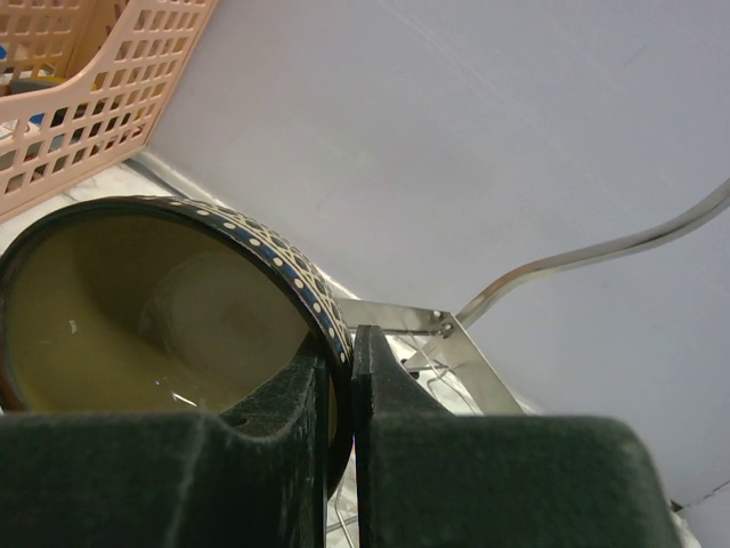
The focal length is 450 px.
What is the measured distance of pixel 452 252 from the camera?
0.464 metres

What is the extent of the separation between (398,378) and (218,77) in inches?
15.02

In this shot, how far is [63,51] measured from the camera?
0.366 metres

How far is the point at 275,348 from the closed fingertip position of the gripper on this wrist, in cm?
2.8

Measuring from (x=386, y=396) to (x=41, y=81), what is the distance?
0.396 meters

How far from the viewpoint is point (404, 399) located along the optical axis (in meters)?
0.084

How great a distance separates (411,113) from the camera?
1.314 ft

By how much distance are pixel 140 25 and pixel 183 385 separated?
24.3 cm

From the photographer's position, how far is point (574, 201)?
0.432 metres

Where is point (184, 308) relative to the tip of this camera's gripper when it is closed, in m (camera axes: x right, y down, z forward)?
(-0.058, -0.007, 0.008)

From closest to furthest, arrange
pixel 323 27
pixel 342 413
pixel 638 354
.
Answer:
pixel 342 413, pixel 323 27, pixel 638 354

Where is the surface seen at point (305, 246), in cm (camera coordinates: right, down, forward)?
(-6.4, -3.1, 46.6)

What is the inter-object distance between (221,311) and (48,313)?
2.03 inches

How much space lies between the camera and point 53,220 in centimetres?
11.5

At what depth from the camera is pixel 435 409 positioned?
0.079 m

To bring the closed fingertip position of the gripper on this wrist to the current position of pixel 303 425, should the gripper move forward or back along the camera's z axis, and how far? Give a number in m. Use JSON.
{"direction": "back", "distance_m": 0.078}

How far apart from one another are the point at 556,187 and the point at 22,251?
1.372ft

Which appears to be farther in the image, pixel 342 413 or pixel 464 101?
pixel 464 101

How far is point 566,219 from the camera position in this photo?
44.2 centimetres

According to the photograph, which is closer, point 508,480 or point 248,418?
point 508,480

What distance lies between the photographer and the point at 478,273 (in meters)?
0.473

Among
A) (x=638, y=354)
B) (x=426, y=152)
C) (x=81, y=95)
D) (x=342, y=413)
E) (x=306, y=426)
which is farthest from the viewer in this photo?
(x=638, y=354)

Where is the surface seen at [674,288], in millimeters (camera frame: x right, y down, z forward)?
(328, 13, 474)

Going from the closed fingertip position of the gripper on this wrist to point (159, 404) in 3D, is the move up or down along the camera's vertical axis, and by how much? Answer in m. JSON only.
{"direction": "down", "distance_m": 0.027}

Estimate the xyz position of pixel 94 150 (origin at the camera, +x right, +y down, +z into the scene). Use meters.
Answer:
(-0.205, -0.095, 0.334)

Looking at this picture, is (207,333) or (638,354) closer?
(207,333)

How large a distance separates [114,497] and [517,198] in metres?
0.444
